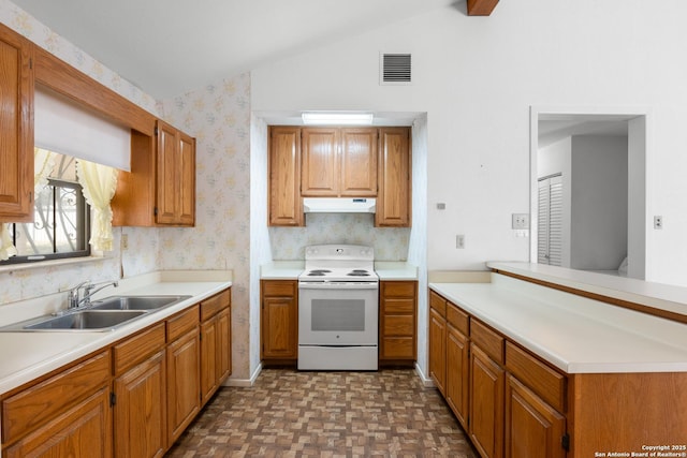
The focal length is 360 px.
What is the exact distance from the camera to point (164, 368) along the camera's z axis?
1992mm

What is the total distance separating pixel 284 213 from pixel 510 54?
249cm

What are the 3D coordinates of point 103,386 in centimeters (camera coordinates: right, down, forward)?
(-98, 65, 148)

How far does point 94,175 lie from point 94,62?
0.73 metres

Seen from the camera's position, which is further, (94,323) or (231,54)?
(231,54)

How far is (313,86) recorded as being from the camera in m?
3.08

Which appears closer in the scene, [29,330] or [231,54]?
[29,330]

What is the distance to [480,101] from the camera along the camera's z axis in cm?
306

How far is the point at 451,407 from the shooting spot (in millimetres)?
2502

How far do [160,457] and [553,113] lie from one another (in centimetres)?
368

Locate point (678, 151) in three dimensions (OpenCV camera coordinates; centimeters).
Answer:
(282, -65, 303)

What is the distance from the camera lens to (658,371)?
1194 millimetres

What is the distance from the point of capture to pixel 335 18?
2.68 metres

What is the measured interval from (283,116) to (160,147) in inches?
44.4

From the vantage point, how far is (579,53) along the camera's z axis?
3016 mm

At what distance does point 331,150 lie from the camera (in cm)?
367

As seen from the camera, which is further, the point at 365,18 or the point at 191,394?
the point at 365,18

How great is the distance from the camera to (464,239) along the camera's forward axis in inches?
121

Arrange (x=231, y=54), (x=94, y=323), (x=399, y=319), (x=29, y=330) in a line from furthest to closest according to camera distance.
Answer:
(x=399, y=319) > (x=231, y=54) > (x=94, y=323) > (x=29, y=330)

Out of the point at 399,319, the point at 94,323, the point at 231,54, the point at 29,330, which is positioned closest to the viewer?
the point at 29,330

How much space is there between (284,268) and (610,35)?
11.9 ft

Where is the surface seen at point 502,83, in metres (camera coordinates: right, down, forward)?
(1.35, -1.23, 3.05)

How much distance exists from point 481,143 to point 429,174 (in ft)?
1.68
